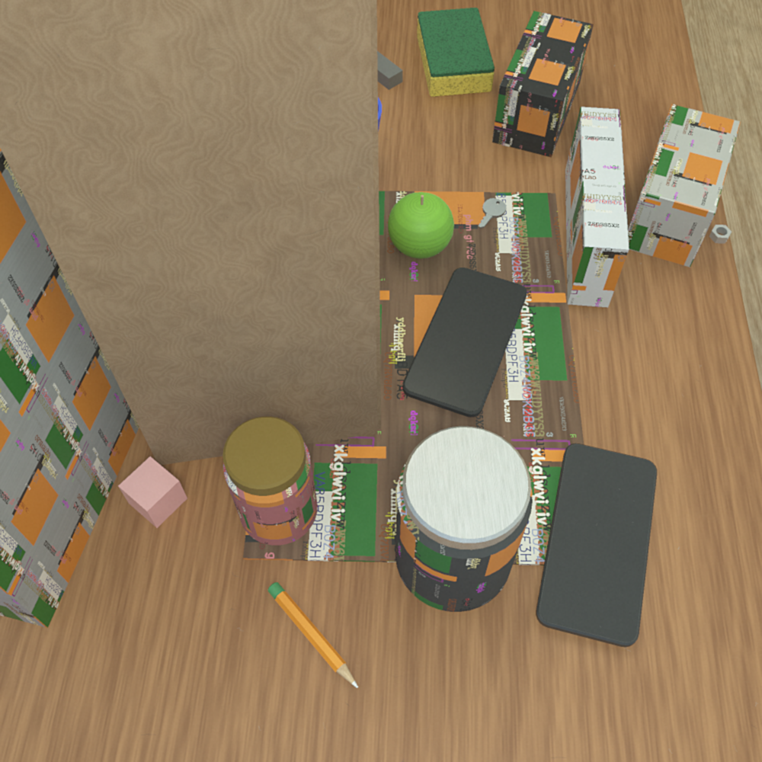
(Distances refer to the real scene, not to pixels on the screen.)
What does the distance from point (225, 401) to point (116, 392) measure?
9.4 centimetres

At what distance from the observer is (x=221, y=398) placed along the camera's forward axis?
2.099 feet

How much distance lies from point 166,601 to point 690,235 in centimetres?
54.6

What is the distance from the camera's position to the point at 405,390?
73.8 centimetres

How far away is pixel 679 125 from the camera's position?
0.81m

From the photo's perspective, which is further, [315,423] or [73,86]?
[315,423]

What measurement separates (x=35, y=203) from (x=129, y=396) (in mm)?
196

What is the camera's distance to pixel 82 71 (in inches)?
15.37

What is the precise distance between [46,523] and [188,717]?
16.8 cm

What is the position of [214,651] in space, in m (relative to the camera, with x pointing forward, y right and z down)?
(0.633, -0.121, 0.196)

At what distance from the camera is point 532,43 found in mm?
876

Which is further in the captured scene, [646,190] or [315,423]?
[646,190]

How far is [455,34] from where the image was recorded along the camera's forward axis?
3.115ft

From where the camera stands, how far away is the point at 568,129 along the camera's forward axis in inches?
36.07

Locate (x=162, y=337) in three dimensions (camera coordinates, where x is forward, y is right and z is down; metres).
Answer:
(0.566, -0.142, -0.028)

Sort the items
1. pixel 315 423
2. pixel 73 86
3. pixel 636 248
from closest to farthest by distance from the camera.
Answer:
1. pixel 73 86
2. pixel 315 423
3. pixel 636 248

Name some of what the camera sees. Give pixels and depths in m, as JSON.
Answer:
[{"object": "jar", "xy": [270, 480], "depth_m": 0.587}, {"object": "nut", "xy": [721, 231], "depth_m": 0.837}]

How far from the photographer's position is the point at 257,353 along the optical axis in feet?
1.96
